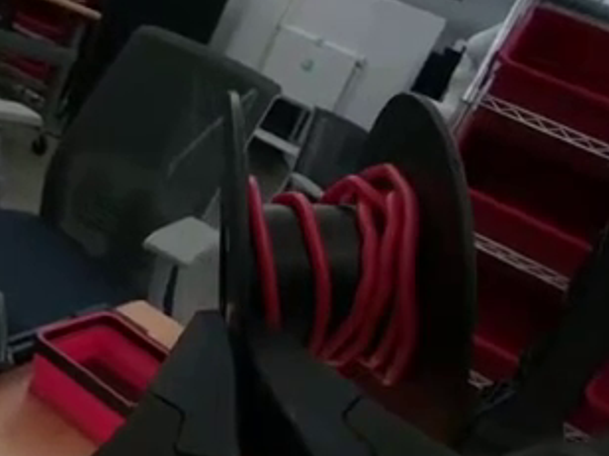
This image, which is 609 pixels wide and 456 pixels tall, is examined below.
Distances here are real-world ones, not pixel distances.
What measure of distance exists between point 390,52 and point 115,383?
4.365 m

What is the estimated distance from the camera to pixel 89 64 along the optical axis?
3.722 meters

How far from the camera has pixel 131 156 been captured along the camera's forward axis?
4.973 feet

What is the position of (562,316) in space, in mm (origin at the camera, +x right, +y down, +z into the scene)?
(181, 64, 502)

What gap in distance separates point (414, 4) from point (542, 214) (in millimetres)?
3478

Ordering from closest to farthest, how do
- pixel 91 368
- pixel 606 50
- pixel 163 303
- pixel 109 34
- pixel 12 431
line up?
1. pixel 12 431
2. pixel 91 368
3. pixel 163 303
4. pixel 606 50
5. pixel 109 34

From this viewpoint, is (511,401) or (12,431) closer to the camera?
(12,431)

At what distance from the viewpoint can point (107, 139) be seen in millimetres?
1532

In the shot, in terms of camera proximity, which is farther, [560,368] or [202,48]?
[202,48]

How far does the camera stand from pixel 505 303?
6.114 feet

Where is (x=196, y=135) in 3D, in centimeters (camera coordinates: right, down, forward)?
(-25.3, -21.6, 147.1)

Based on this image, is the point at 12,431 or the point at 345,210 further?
the point at 12,431

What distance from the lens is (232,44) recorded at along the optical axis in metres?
4.827

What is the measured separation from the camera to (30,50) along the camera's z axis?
3314 millimetres

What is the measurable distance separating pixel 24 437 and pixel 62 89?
3.468 meters

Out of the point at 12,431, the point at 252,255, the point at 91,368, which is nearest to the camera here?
the point at 252,255

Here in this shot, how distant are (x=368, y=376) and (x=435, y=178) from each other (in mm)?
41

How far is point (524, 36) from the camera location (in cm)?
183.8

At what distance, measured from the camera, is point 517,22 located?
1750mm

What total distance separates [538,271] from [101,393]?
4.913 ft

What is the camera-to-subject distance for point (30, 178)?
9.995ft

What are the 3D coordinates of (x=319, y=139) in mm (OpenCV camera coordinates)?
(60, -462, 3408)

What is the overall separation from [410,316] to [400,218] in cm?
2.0
